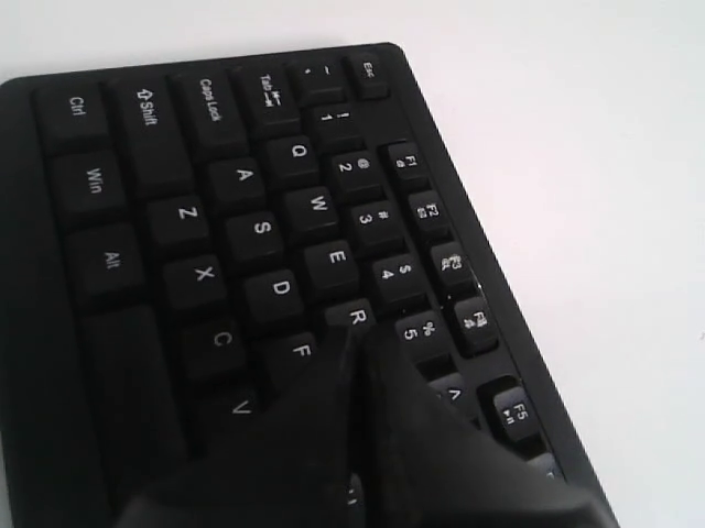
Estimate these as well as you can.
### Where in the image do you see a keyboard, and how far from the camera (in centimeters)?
<221, 220>, 15.8 centimetres

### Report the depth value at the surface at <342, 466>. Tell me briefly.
6.3 centimetres from the camera.

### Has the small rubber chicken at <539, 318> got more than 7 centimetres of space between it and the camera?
This image doesn't seem to have a small rubber chicken in it.

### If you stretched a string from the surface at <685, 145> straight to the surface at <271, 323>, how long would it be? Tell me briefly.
Roughly 23.1 centimetres in a straight line.

